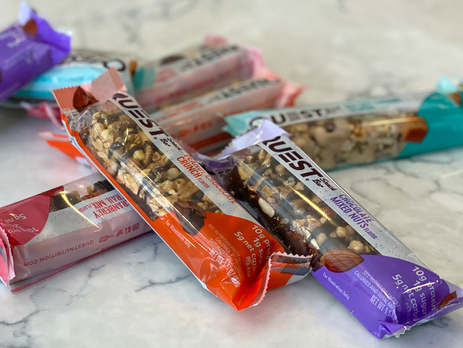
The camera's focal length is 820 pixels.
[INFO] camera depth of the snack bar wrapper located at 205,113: 0.49 m
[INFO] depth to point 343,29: 0.64 m
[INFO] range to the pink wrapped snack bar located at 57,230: 0.39 m
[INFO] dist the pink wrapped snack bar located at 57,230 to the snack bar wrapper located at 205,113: 0.14 m
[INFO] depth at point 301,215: 0.39 m
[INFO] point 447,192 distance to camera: 0.46 m
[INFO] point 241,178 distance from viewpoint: 0.41 m
